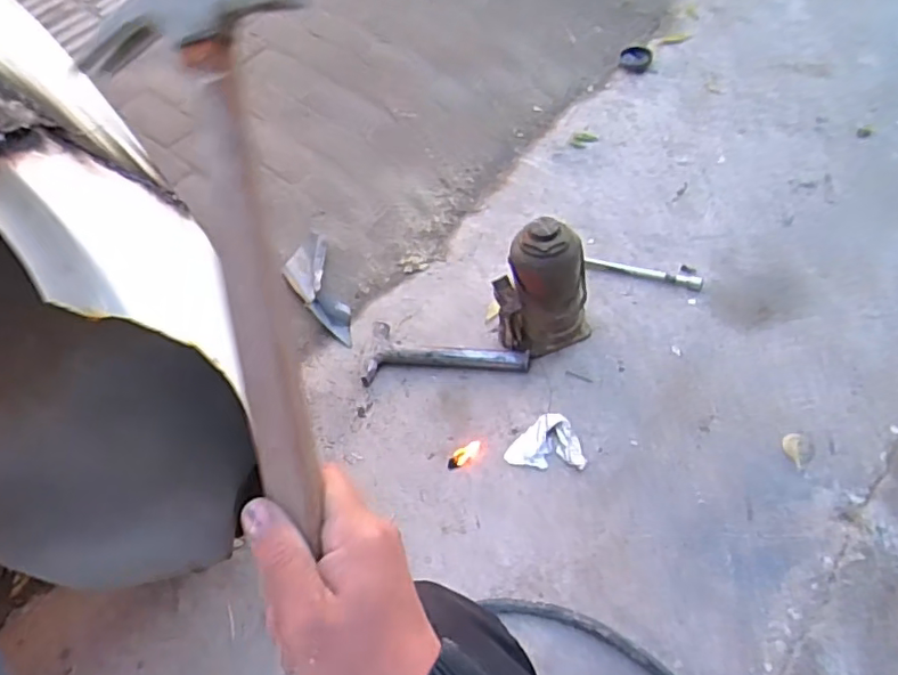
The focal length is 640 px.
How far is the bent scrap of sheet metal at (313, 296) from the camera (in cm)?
122.2
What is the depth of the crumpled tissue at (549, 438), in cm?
99.1
